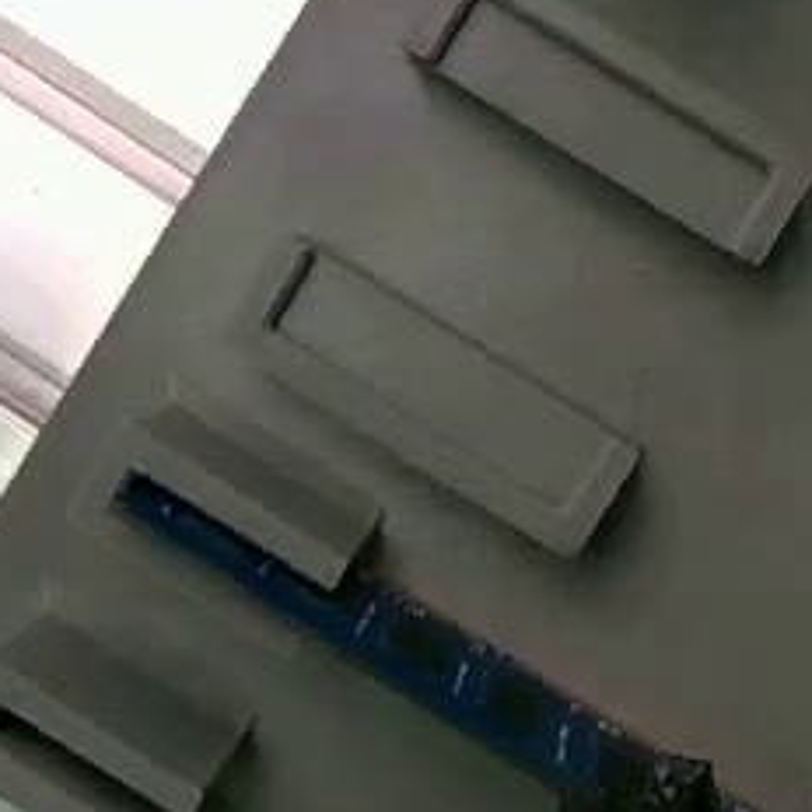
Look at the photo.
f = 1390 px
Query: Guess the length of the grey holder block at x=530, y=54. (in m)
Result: 0.054
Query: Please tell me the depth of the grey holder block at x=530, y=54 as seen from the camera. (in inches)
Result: 7.6
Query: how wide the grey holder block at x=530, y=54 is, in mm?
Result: 17
